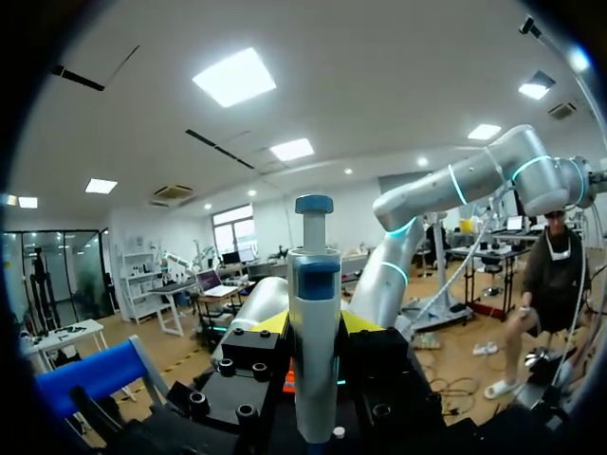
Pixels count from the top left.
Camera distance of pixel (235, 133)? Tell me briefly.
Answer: Seen from the camera, pixel (235, 133) lies at a depth of 219.2 centimetres.
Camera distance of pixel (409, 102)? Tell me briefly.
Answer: Seen from the camera, pixel (409, 102) lies at a depth of 194.3 centimetres.
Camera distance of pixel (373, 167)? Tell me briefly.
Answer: Seen from the camera, pixel (373, 167) lies at a depth of 432.3 centimetres.
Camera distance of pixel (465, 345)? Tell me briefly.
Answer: Seen from the camera, pixel (465, 345) lies at a depth of 123.0 centimetres.
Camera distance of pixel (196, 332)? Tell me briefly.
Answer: Seen from the camera, pixel (196, 332) lies at a depth of 238.5 centimetres.
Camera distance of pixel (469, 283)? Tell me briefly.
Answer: Seen from the camera, pixel (469, 283) lies at a depth of 255.3 centimetres.
